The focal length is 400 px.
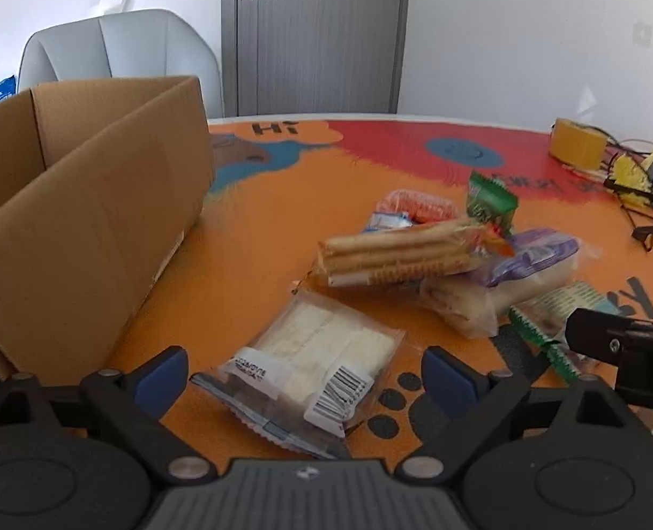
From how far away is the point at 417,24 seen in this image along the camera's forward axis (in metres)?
1.528

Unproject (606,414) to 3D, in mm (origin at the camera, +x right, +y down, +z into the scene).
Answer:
(69, 37, 75)

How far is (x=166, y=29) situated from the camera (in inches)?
28.74

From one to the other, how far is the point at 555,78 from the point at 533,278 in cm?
96.4

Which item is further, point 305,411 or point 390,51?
point 390,51

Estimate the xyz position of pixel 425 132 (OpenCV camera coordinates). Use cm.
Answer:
(12.3, -16.2, 46.1)

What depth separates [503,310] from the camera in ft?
0.650

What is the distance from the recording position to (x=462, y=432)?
71 mm

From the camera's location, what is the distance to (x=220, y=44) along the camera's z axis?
1531 millimetres

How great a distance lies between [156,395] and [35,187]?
0.076m

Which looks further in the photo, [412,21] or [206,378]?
[412,21]

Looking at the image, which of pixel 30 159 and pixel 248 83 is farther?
pixel 248 83

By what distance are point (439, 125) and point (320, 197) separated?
28.2cm

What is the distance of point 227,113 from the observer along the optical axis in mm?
1752

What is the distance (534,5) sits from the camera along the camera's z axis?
0.840 m

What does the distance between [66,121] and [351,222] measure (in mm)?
227

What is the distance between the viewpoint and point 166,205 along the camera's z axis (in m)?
0.191
